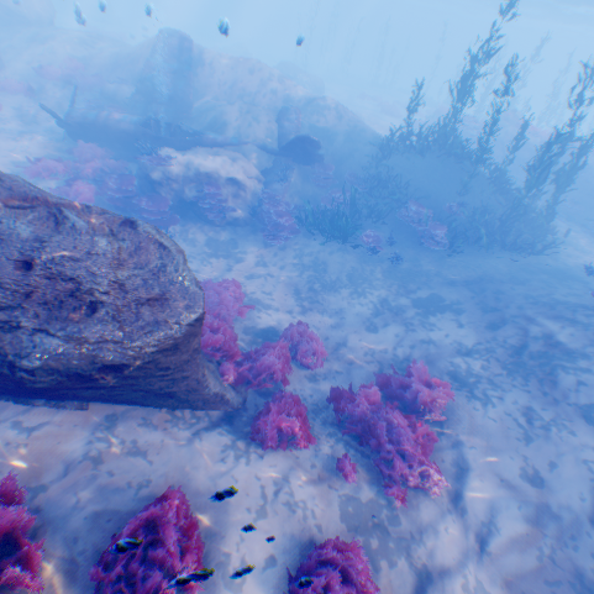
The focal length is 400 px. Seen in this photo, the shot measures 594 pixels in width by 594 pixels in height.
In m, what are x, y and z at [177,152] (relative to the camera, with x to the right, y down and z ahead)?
(-4.62, -5.69, 15.55)

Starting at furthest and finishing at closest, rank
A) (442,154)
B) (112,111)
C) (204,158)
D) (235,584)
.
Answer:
(112,111)
(442,154)
(204,158)
(235,584)

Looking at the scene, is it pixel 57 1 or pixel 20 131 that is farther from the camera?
pixel 57 1

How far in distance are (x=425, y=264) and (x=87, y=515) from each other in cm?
1204

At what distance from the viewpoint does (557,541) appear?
6073 millimetres

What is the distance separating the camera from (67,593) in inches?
157

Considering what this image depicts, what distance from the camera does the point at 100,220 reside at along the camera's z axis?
5.88 meters

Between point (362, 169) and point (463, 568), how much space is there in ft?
50.1

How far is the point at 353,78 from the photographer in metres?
54.4

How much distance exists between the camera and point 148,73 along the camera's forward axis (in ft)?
60.8

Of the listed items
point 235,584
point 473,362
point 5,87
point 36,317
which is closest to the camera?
point 235,584

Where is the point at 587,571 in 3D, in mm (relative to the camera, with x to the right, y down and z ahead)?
(4284, 4016, 5736)

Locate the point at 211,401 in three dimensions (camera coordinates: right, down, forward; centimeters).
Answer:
(-148, 184, 726)

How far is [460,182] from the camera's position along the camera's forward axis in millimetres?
15801

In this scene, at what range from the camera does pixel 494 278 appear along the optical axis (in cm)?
1287

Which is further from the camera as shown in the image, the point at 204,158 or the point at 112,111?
the point at 112,111

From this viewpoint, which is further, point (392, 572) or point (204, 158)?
point (204, 158)

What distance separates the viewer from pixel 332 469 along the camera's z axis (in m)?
6.44

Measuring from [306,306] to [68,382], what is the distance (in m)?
7.82

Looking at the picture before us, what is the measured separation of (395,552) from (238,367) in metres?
4.13

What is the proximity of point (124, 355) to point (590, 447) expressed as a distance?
810 cm

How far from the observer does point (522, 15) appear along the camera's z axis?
53096mm

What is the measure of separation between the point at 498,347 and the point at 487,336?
585 mm
